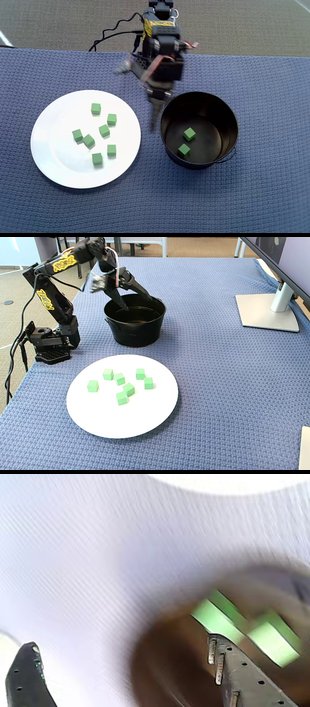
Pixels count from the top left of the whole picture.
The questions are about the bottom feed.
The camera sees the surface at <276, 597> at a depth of 9.1 inches.
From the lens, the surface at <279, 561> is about 8.4 inches away.
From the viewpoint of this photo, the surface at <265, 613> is 9.5 inches away.
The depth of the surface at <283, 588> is 8.8 inches.
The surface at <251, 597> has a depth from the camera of 9.5 inches.
